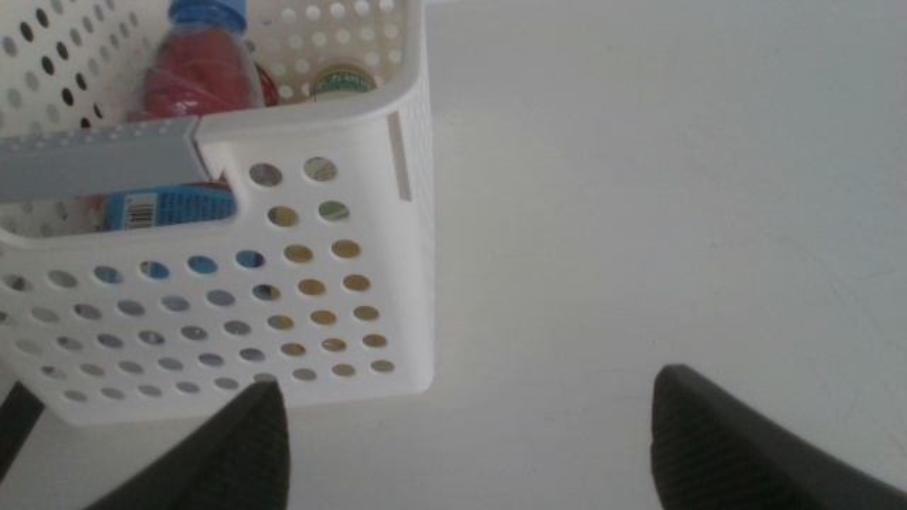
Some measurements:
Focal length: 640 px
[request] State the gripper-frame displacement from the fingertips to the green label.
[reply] 6.8 cm left; 3.4 cm up; 27.5 cm forward
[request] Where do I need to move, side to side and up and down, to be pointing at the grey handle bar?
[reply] 10.2 cm left; 3.4 cm up
